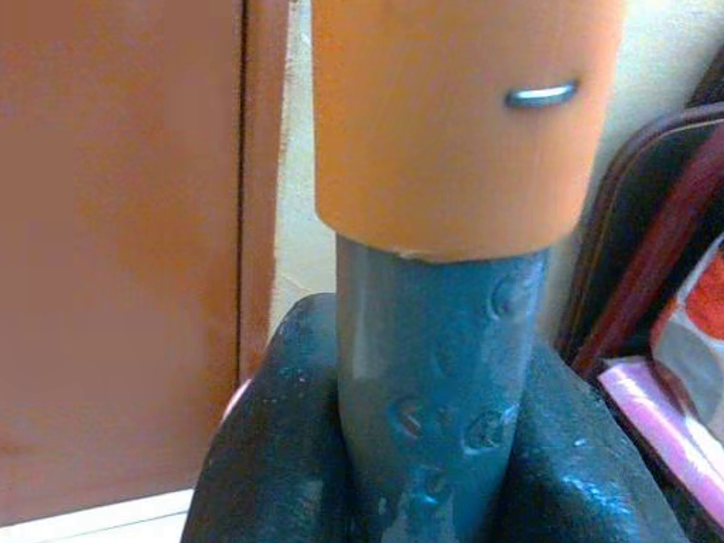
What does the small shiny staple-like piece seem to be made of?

Metal

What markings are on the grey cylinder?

Small curved, raised marks

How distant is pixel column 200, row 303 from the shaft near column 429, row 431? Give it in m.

Roughly 0.657 meters.

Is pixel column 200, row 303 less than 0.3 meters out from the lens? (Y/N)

N

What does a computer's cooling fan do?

It moves air through the computer to carry heat away from its parts.

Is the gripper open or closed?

Closed around a grey cylinder

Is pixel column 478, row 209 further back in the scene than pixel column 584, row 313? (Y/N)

N

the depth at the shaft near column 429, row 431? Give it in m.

Estimated at 0.058 meters.

